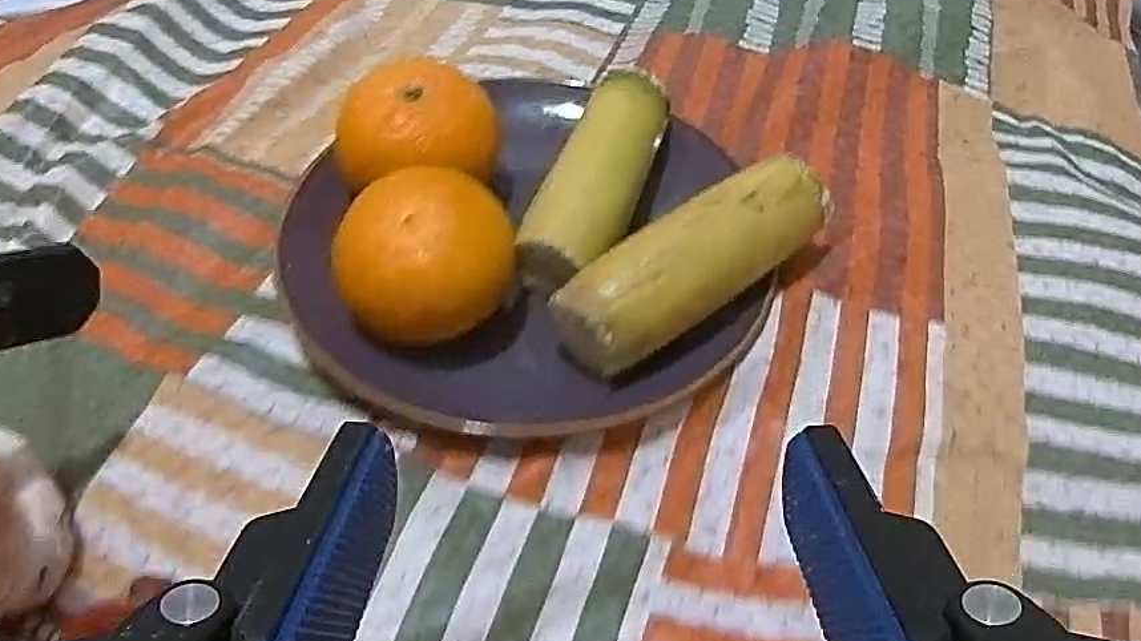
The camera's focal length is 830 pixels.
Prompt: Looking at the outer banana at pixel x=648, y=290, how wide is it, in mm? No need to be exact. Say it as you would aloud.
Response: Thirty-six millimetres.

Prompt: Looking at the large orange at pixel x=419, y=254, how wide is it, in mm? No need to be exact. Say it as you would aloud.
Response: Sixty-four millimetres.

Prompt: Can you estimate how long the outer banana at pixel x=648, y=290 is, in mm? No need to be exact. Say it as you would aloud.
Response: One hundred ten millimetres.

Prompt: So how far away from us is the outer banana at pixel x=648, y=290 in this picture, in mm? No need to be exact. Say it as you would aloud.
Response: Two hundred sixty-eight millimetres.

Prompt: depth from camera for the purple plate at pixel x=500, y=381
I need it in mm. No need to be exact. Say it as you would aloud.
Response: Two hundred eighty-one millimetres.

